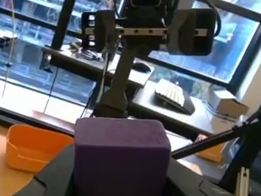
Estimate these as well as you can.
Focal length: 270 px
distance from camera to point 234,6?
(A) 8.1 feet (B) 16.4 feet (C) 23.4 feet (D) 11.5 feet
D
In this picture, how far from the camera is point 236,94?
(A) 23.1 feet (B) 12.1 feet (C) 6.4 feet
B
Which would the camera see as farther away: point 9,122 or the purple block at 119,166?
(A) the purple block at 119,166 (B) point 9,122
B
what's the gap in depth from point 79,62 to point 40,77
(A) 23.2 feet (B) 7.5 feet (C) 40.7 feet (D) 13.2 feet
B
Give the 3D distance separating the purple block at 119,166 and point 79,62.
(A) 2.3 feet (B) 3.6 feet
B
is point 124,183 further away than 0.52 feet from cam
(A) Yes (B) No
B
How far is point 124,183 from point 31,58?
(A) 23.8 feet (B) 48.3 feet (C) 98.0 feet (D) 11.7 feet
D
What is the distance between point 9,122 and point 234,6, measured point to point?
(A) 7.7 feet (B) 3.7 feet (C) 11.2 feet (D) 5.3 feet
C
